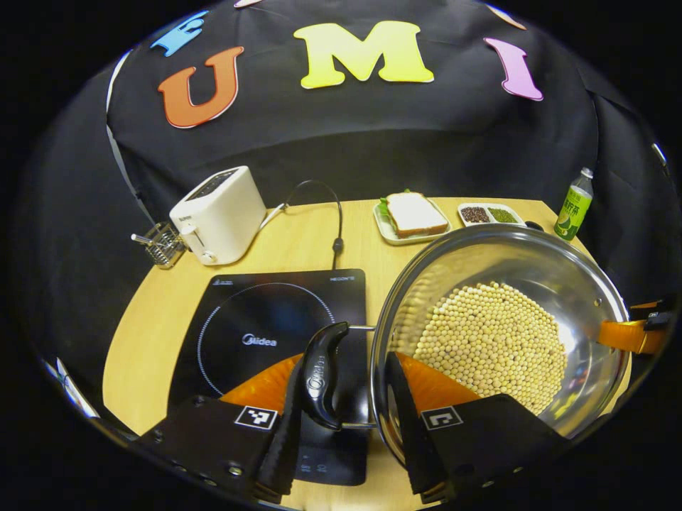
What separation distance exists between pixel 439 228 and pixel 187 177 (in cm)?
73.2

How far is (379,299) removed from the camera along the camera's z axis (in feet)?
1.068

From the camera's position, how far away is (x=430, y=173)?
55.6 centimetres

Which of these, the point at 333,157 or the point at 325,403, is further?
the point at 333,157

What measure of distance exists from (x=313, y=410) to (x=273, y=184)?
624mm

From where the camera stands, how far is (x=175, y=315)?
0.349 metres

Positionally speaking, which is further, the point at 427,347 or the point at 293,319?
the point at 293,319

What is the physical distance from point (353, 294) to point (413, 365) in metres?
0.182

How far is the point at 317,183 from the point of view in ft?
1.949

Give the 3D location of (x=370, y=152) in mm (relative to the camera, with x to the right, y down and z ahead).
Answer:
(72, -302, 530)

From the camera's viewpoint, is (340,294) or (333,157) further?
(333,157)

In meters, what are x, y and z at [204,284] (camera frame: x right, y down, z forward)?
(-0.282, 0.065, 0.406)

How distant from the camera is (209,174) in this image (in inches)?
22.22

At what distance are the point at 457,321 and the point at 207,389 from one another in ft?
0.967

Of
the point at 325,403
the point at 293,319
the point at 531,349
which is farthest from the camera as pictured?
the point at 293,319

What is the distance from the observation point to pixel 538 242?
15.7 centimetres

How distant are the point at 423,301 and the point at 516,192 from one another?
68.7cm

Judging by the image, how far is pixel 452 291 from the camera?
194mm

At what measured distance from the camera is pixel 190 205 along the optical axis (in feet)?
1.169

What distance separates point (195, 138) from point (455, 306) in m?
0.754

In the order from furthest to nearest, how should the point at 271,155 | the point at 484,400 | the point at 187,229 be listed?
the point at 271,155 → the point at 187,229 → the point at 484,400

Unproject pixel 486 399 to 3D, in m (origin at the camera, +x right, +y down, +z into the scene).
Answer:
(0.057, 0.066, 0.059)

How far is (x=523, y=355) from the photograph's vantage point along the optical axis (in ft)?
0.447
